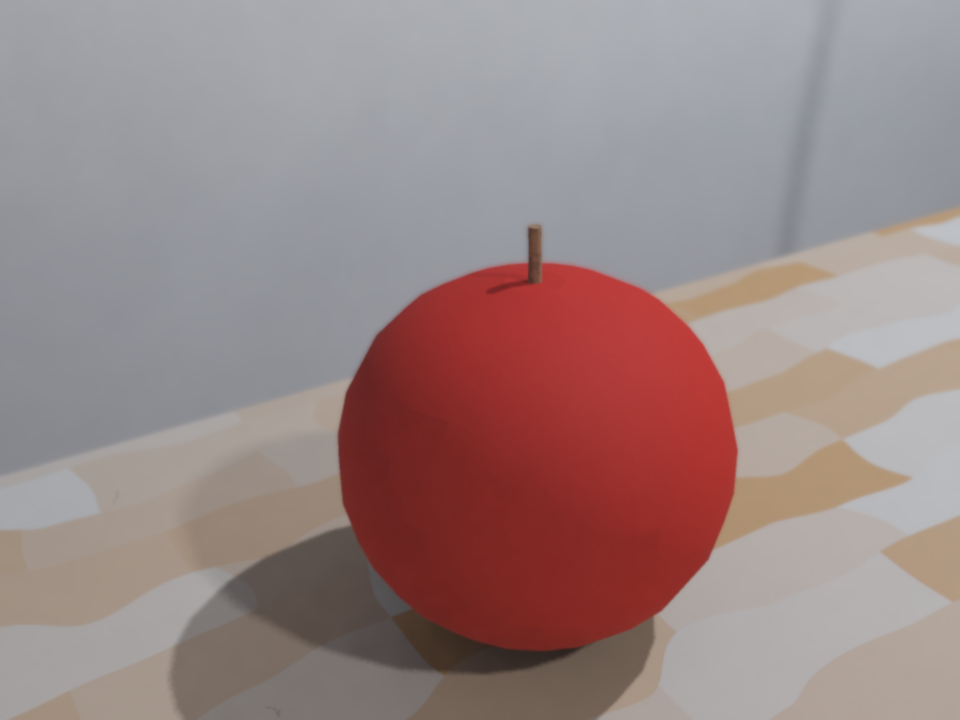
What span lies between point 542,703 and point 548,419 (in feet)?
0.19

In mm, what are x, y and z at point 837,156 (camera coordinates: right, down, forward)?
(214, -122, 639)

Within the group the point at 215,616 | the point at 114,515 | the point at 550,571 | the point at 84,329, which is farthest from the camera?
the point at 84,329

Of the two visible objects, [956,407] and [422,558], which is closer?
[422,558]

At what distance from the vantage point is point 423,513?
0.17 m

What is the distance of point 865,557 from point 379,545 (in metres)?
0.11

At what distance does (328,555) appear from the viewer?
0.766ft

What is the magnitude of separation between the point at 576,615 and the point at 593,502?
0.072 feet

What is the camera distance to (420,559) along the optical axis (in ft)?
0.58

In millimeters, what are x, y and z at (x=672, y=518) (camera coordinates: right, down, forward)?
(31, 26, 174)

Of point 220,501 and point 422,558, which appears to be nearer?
point 422,558

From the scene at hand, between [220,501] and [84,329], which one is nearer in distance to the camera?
[220,501]

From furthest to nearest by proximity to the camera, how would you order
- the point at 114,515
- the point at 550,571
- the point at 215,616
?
the point at 114,515 > the point at 215,616 > the point at 550,571

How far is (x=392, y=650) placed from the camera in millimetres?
205

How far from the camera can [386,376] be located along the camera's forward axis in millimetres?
182

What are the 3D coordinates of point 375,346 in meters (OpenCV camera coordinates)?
(-0.019, -0.002, 0.193)

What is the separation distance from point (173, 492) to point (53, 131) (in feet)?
0.66

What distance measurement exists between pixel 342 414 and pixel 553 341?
46mm

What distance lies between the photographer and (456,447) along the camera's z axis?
0.557ft

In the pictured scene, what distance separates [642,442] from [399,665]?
2.67 inches

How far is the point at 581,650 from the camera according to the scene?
0.20 meters

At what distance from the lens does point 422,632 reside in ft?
0.69

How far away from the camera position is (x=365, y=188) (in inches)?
18.76
